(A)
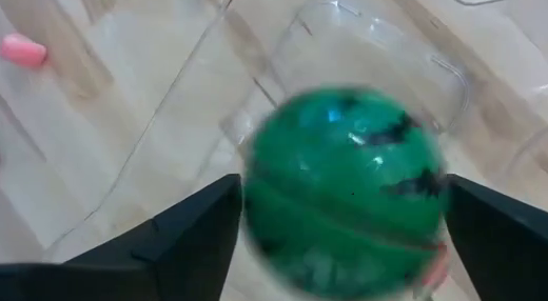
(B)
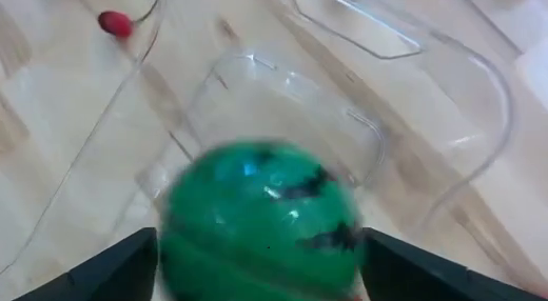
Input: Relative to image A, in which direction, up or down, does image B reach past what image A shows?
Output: up
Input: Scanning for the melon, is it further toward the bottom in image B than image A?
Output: yes
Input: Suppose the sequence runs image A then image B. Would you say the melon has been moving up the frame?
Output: no
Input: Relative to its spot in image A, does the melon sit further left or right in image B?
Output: left
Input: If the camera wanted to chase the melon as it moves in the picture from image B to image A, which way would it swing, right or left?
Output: right
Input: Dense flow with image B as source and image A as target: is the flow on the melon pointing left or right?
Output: right
